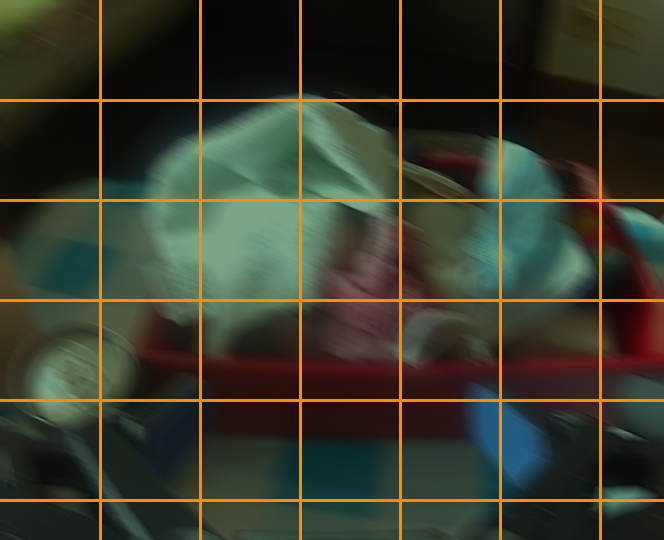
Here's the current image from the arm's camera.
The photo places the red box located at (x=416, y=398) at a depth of 24.4 centimetres.
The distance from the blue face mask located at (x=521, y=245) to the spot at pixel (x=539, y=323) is 5.3 centimetres.
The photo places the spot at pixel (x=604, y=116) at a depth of 110.7 centimetres.
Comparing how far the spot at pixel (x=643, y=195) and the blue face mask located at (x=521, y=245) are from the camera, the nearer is the blue face mask located at (x=521, y=245).
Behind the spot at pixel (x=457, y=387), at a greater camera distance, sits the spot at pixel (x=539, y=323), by 4.3 centimetres.
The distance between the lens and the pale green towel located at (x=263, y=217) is 25.6 centimetres.
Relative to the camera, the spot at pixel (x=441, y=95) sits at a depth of 79.5 centimetres.
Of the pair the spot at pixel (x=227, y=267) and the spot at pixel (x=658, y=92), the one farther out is the spot at pixel (x=658, y=92).
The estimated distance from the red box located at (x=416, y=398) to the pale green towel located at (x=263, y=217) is 11.6 centimetres.
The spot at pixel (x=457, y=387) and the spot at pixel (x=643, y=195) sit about 93.1 centimetres from each other.
